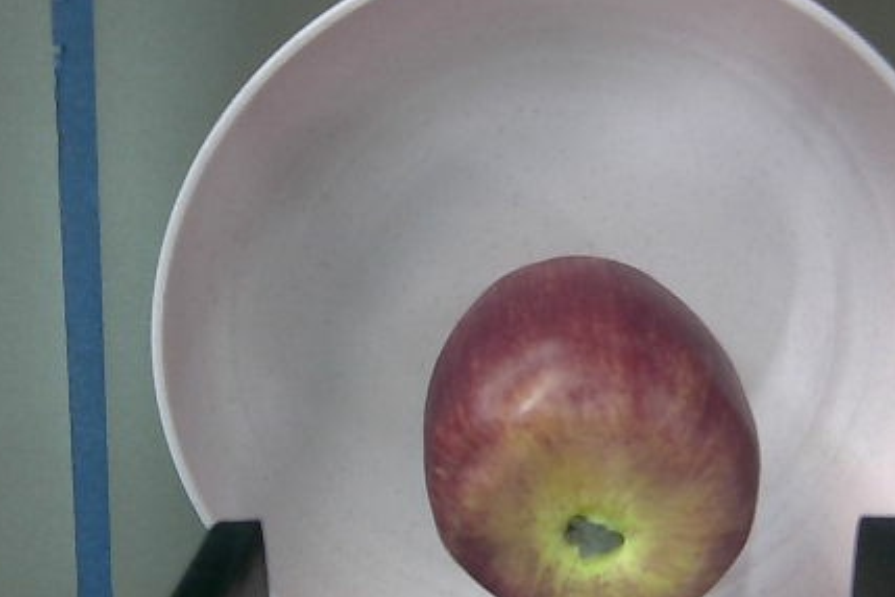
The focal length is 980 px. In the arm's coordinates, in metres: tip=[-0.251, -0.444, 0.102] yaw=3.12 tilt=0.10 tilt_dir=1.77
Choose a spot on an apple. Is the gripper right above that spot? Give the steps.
Apple: pixel (591, 468)
Where the gripper would land: (546, 473)
Error right in the picture ~ 0.009 m
Error up in the picture ~ 0.001 m
Picture right, in the arm's axes = (cos(yaw), sin(yaw)) = (cos(3.12), sin(3.12)) = (-1.000, 0.022)
Picture up, in the arm's axes = (-sin(yaw), cos(yaw)) = (-0.022, -1.000)
Move = error right * picture right + error up * picture up = 0.009 * (-1.000, 0.022) + 0.001 * (-0.022, -1.000) = (-0.009, -0.001) m
Goal = tip + move = (-0.251, -0.444) + (-0.009, -0.001) = (-0.260, -0.445) m
Distance to move = sqrt((-0.009)**2 + (-0.001)**2) = 0.009 m
Lined up (within 0.02 m)? 0.009 < 0.02, so yes
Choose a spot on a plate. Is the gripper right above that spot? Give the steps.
Plate: pixel (530, 126)
Where the gripper would land: (546, 473)
Error right in the picture ~ 0.001 m
Error up in the picture ~ 0.056 m
Picture right, in the arm's axes = (cos(yaw), sin(yaw)) = (cos(3.12), sin(3.12)) = (-1.000, 0.022)
Picture up, in the arm's axes = (-sin(yaw), cos(yaw)) = (-0.022, -1.000)
Move = error right * picture right + error up * picture up = 0.001 * (-1.000, 0.022) + 0.056 * (-0.022, -1.000) = (-0.002, -0.056) m
Goal = tip + move = (-0.251, -0.444) + (-0.002, -0.056) = (-0.253, -0.500) m
Distance to move = sqrt((-0.002)**2 + (-0.056)**2) = 0.056 m
Lined up (within 0.02 m)? 0.056 >= 0.02, so no
